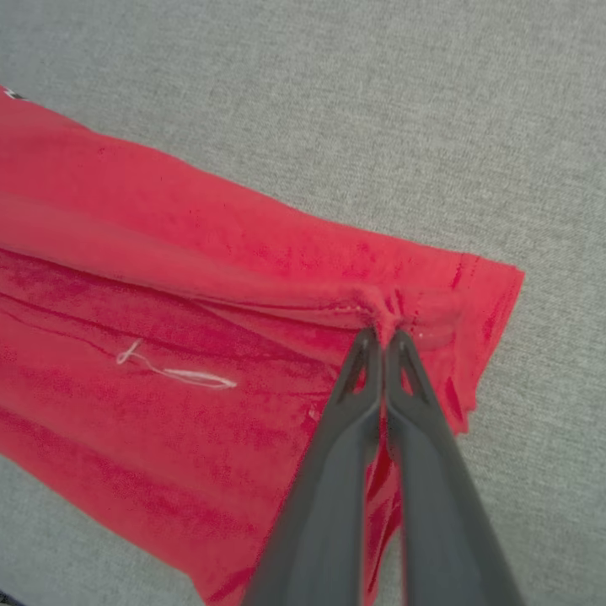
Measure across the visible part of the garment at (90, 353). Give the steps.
Actual span ~ 13.7 cm
Edge pixels: (40, 478), (171, 156)
Apparent span = sqrt((171 - 40)**2 + (478 - 156)**2) = 348 px
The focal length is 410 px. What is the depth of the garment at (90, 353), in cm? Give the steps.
Distance = focal length * actual span / apparent span = 410 * 13.7 / 348 = 16.1 cm
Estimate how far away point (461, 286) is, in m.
0.145
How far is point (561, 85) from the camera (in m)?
0.168
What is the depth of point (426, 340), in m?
0.135
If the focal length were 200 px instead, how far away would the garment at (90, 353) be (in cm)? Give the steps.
Distance = focal length * actual span / apparent span = 200 * 13.7 / 348 = 7.9 cm
